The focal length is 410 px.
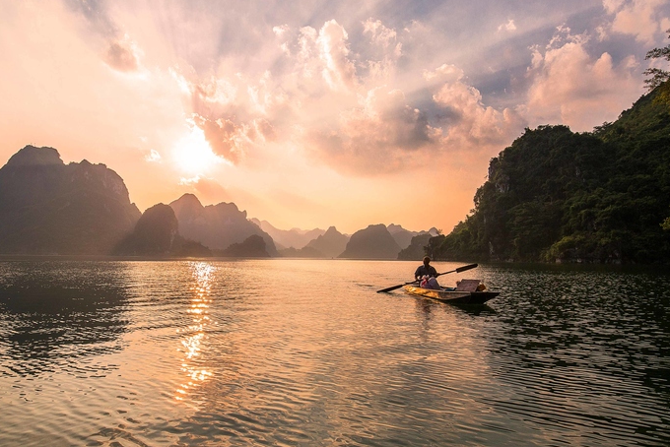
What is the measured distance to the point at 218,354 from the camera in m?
15.3

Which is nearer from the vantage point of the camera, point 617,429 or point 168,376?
point 617,429

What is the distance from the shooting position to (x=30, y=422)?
842 centimetres

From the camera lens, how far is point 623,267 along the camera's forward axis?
8642cm

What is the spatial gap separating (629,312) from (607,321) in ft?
14.5

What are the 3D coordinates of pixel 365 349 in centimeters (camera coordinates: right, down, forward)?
(112, 526, 1690)

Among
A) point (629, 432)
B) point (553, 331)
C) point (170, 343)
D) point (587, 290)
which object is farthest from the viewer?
point (587, 290)

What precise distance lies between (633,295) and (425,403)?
110 feet

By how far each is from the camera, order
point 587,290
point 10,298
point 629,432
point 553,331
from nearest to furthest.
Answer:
point 629,432 → point 553,331 → point 10,298 → point 587,290

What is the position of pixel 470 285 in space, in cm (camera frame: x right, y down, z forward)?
(931, 448, 2995)

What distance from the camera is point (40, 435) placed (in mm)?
7798

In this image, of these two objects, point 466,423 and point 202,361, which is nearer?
point 466,423

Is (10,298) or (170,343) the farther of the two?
(10,298)

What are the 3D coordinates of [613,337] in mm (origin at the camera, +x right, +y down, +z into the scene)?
(12320, 5214, 19662)

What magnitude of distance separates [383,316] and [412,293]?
11.1 meters

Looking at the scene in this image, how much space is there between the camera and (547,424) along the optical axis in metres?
9.44

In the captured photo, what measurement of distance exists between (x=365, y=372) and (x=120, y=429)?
7.61 m

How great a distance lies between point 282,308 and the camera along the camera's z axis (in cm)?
2945

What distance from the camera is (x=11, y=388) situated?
10.6m

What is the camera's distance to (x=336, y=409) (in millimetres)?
9975

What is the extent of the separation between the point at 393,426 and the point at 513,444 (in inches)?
92.2

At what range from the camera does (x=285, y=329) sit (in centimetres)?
2106

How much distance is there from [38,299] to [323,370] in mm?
29453
